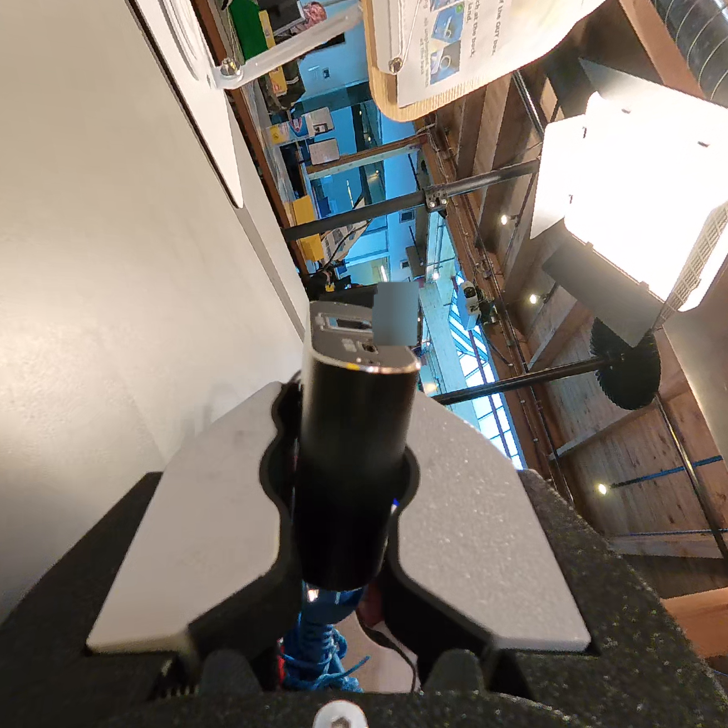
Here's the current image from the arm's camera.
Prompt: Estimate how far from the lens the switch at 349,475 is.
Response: 8.7 centimeters

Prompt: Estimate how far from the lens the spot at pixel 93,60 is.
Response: 18.8 centimeters

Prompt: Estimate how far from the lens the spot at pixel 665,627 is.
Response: 6.1 centimeters

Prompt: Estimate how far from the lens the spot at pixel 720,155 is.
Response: 55.9 centimeters

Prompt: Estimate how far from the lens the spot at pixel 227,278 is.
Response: 30.5 centimeters

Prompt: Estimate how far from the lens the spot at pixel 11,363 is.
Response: 9.6 centimeters

